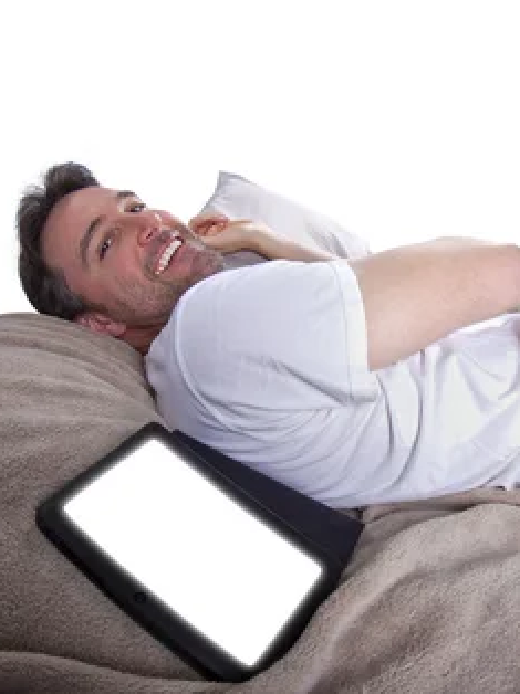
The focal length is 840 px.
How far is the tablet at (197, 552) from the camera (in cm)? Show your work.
Opposite edges: (71, 479), (295, 642)
True size ≈ 26.2 cm
Size in the image = √((295 - 71)² + (642 - 479)²) = 277 px
Distance from the camera = focal length × true size / size in the image = 840 × 26.2 / 277 = 79.5 cm
